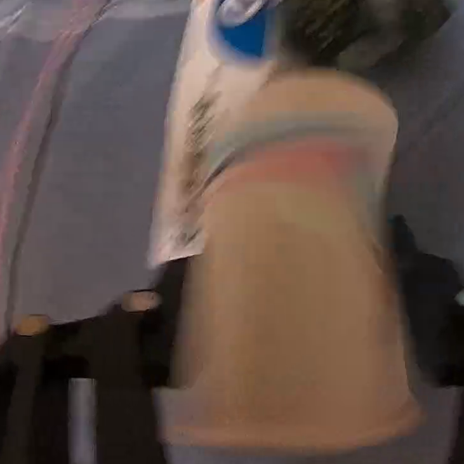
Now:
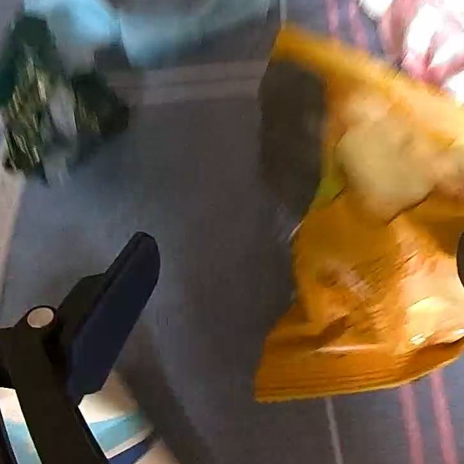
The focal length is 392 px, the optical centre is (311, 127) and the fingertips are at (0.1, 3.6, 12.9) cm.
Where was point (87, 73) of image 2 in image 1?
out of view
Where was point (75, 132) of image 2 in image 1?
[396, 17]
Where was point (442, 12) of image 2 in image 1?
out of view
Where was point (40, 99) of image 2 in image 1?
out of view
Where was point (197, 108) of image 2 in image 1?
out of view
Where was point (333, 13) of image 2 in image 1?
out of view
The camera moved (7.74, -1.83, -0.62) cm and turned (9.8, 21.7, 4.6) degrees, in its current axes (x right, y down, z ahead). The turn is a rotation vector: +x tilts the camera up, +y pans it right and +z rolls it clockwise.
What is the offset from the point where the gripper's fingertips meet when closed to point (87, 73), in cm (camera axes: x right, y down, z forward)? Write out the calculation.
In image 1: out of view, so can't triangulate
Depth ~ 15.9 cm
Right of the camera ~ -10.4 cm
Down from the camera ~ -2.5 cm
Offset = (right, down, depth) - fingertips = (-10.4, -2.5, 15.9) - (0.1, 3.6, 12.9) = (-10.5, -6.1, 3.0) cm
Between the fingers? no
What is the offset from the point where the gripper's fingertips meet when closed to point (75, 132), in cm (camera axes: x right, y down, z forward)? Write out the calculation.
In image 1: (396, 17)
Lens distortion: too large to triangulate
Depth ~ 15.1 cm
Right of the camera ~ -10.5 cm
Down from the camera ~ 0.2 cm
Offset = (right, down, depth) - fingertips = (-10.5, 0.2, 15.1) - (0.1, 3.6, 12.9) = (-10.6, -3.4, 2.2) cm
Between the fingers? no
